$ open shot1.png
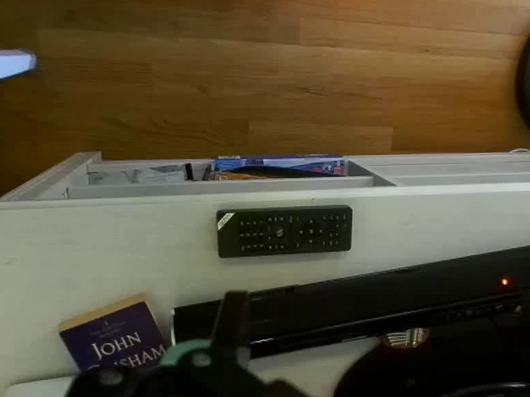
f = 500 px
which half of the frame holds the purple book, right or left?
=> left
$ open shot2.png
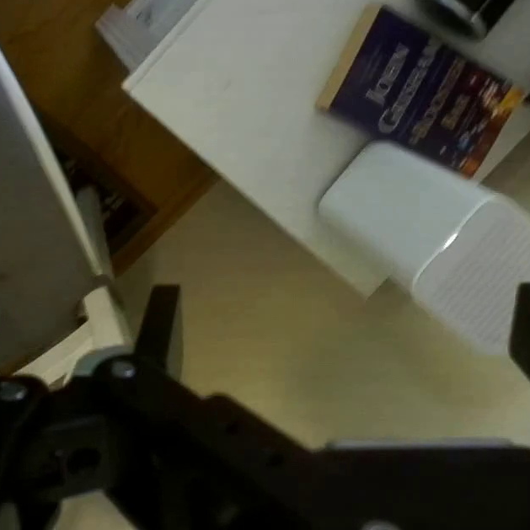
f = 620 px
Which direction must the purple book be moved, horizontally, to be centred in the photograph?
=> left
